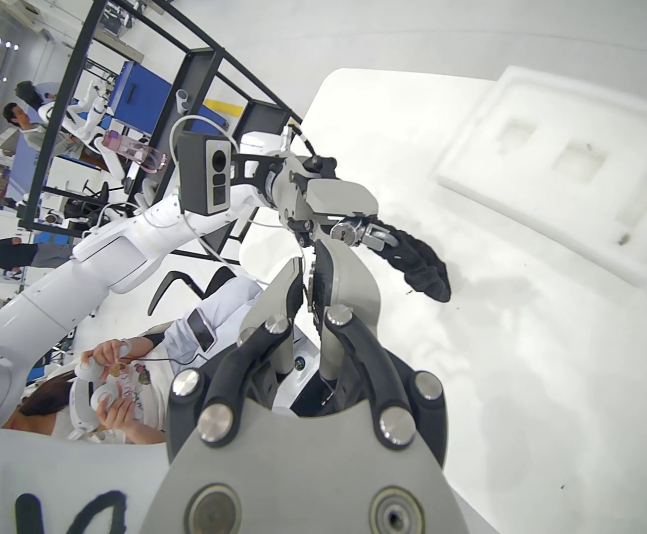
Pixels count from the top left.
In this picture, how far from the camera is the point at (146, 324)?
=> 2.43 meters
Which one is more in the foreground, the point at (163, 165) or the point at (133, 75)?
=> the point at (163, 165)
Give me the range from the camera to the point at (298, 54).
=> 1.70 meters
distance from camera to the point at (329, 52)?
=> 1.52 meters
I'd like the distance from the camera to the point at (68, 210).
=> 2.99 meters
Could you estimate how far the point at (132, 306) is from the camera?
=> 2.78 meters
